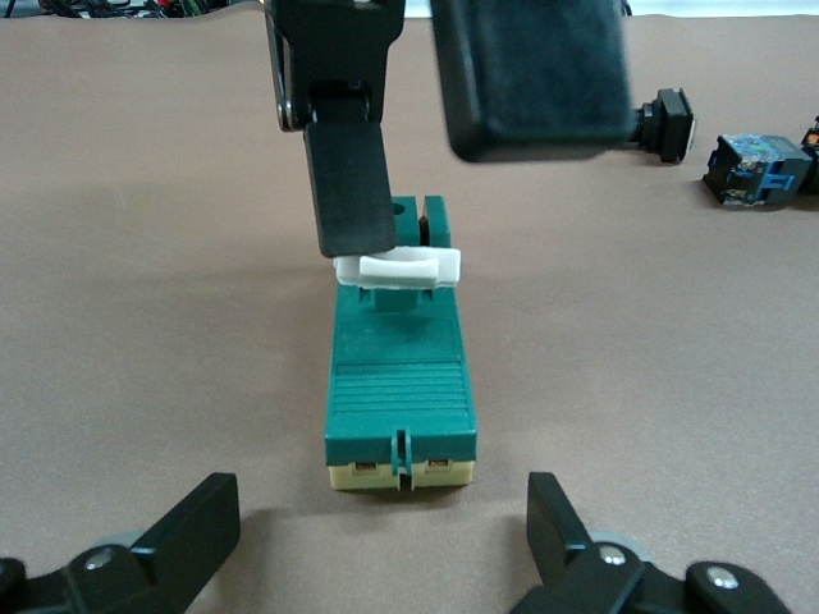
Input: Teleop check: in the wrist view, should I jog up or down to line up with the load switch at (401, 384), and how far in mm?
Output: 42 millimeters up
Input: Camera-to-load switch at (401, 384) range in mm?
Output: about 147 millimeters
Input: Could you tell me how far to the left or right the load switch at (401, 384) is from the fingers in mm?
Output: 7 millimeters right
